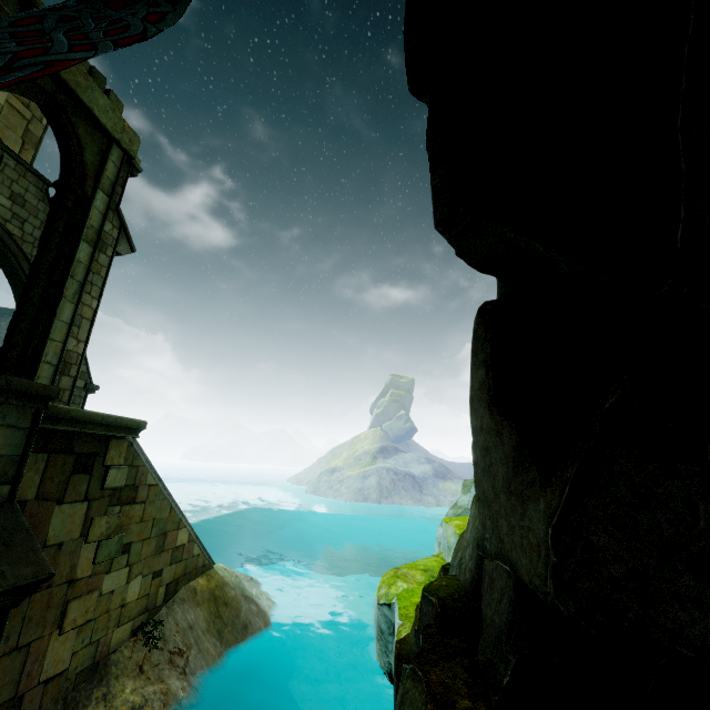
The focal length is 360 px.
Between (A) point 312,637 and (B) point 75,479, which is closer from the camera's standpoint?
(B) point 75,479

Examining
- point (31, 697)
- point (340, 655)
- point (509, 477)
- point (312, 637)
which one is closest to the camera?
point (509, 477)

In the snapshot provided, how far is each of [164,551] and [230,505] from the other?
69.1 m

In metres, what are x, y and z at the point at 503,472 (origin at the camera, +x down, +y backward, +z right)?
(0.60, -1.81, 0.76)

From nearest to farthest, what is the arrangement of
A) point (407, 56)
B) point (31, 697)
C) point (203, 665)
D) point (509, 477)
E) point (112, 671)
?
point (509, 477), point (407, 56), point (31, 697), point (112, 671), point (203, 665)

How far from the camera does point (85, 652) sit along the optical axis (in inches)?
243

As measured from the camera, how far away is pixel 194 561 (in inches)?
369

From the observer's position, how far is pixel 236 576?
10477mm

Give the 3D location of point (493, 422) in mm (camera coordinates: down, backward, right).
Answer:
(364, -1926, 749)

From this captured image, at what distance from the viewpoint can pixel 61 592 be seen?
570 centimetres

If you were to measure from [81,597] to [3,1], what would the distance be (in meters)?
11.0

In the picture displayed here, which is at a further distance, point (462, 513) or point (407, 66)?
point (462, 513)

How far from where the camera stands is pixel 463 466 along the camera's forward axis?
74.4 meters

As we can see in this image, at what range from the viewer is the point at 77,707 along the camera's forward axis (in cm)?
589

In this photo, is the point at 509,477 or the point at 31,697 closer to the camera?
the point at 509,477

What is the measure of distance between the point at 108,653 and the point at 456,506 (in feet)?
30.2

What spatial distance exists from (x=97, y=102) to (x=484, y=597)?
1215 centimetres

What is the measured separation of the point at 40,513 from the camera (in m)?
5.35

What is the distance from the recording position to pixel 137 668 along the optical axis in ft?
22.4

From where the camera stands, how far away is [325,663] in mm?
9367

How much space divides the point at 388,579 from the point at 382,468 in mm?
44547

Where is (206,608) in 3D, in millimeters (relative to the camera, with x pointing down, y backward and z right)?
(6354, -8898, -3712)

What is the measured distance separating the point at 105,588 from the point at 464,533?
6.77 m
